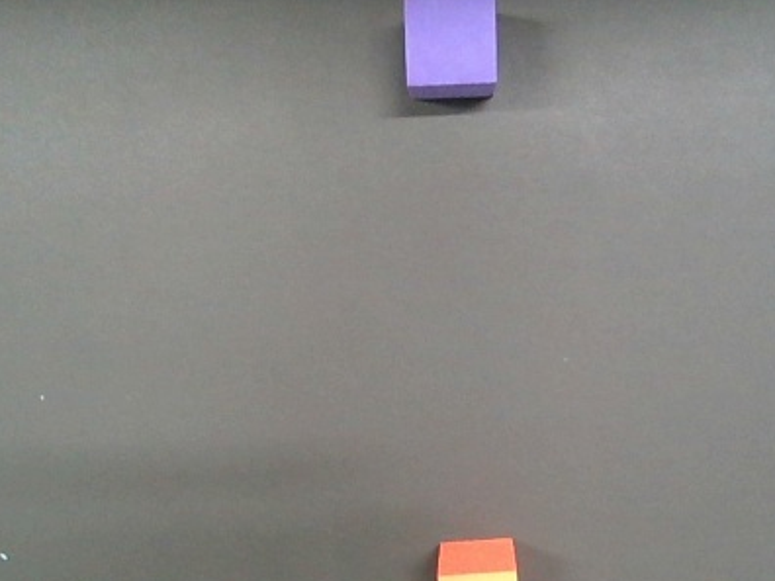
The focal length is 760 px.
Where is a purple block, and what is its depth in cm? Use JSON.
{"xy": [451, 26], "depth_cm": 50.7}
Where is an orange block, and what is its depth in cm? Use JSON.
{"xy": [476, 574], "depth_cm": 58.3}
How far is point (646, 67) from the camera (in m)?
0.561
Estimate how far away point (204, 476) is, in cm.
63.6
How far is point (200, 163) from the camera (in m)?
0.588
